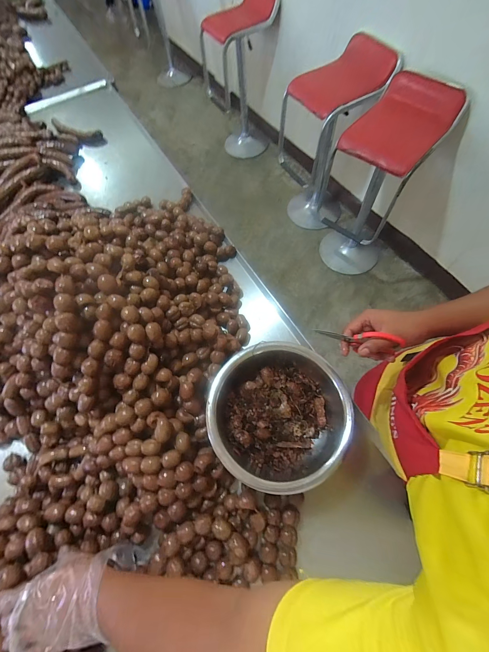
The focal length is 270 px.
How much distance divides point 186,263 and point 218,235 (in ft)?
0.584

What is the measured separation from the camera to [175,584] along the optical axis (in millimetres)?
343

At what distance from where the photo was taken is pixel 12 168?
3.199 ft

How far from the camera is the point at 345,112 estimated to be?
1.320 meters

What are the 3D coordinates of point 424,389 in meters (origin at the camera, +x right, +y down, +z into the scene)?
(0.251, 0.089, 0.384)

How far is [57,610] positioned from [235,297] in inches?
25.84

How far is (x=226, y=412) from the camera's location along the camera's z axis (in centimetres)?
61.9

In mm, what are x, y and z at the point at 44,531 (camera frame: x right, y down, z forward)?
(-368, 378, 505)

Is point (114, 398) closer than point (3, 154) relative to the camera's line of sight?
Yes

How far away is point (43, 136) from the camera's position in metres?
1.067

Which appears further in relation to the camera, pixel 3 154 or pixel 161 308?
pixel 3 154

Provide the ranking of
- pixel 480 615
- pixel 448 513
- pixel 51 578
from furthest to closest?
pixel 51 578 > pixel 448 513 > pixel 480 615

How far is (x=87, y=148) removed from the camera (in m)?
1.112

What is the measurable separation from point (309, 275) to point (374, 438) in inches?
49.97

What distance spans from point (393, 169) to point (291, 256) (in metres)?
0.777

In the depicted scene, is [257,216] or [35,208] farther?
[257,216]

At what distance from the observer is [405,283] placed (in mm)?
1688

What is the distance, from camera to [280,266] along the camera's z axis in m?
1.849

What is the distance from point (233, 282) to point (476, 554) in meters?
0.687

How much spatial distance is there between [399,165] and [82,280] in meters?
1.377

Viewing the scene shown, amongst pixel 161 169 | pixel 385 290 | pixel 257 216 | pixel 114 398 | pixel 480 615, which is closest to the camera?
pixel 480 615

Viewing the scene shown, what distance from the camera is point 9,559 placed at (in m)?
0.481

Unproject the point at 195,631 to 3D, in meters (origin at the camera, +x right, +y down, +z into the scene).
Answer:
(-0.049, 0.308, 0.276)
